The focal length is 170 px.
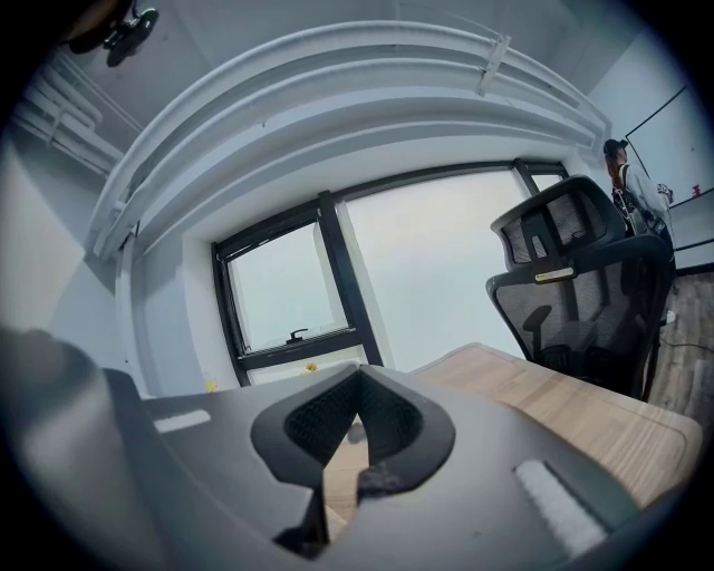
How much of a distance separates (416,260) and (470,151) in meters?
0.869

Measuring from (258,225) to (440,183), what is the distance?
1.313 meters

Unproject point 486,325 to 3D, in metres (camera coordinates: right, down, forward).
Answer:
(0.823, 0.279, 0.923)

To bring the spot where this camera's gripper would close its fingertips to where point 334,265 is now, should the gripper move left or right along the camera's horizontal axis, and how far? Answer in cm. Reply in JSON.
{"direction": "left", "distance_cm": 14.2}

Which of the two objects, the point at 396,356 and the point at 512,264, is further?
the point at 396,356

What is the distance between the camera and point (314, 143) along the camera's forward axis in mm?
773

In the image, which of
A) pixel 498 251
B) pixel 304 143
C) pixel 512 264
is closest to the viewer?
pixel 512 264

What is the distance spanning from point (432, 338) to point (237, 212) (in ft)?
4.646

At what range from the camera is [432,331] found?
3.120ft

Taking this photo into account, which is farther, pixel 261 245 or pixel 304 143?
pixel 261 245

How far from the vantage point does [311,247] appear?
40.91 inches

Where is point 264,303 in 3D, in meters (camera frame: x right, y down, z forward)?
(-0.637, 0.147, 1.041)

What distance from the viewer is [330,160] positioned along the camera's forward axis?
745 mm

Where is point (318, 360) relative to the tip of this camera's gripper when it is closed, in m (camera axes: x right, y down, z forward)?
(-0.244, 0.427, 0.849)

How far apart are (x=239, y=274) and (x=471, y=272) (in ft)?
5.194

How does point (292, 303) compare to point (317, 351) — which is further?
point (292, 303)

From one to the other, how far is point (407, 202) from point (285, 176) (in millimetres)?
763

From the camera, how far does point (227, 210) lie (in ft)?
2.608

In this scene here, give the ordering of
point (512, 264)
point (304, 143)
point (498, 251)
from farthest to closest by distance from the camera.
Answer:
1. point (498, 251)
2. point (304, 143)
3. point (512, 264)

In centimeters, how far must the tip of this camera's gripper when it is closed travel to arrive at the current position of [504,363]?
57.4

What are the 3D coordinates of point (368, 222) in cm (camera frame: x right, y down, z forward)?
(5.7, -38.1, 104.1)

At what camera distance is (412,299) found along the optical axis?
980 millimetres

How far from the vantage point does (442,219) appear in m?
1.012

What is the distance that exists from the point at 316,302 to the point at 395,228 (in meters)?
0.685

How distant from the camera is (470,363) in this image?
1.615 ft

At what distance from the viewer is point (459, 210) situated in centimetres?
101.0

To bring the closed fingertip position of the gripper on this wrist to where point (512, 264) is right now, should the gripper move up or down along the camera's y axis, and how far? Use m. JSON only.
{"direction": "up", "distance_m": 0.103}
